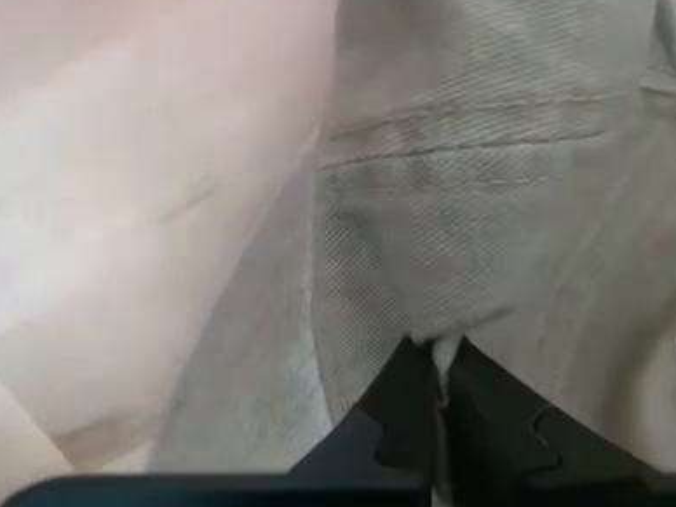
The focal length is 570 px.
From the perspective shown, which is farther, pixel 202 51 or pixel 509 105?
pixel 202 51

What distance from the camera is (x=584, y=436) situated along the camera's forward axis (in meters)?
0.064

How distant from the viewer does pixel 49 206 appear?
153 millimetres

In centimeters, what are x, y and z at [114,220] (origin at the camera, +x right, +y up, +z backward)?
(-5.8, 0.9, -15.4)

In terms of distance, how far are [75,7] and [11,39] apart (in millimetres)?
17

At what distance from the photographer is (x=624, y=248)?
133 mm

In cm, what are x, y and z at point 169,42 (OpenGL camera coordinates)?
(-4.1, 5.2, -14.4)

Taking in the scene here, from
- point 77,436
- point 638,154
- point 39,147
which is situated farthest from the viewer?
point 77,436

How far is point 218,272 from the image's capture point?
15.9 centimetres

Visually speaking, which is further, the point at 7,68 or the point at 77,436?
the point at 77,436

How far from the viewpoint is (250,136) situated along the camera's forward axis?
15.0 cm

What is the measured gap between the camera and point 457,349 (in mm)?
95

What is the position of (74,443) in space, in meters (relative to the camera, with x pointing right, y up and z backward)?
(-0.077, -0.056, -0.170)

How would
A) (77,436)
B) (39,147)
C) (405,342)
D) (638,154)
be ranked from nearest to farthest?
(405,342) → (638,154) → (39,147) → (77,436)

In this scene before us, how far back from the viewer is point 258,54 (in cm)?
14.5

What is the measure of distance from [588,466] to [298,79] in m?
0.118

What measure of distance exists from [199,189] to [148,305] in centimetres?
3.6

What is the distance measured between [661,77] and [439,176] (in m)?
0.068

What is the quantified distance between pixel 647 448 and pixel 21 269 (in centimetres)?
16.9

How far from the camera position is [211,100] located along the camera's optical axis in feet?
0.484

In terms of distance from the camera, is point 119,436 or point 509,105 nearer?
point 509,105

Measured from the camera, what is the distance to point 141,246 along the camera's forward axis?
0.156 m
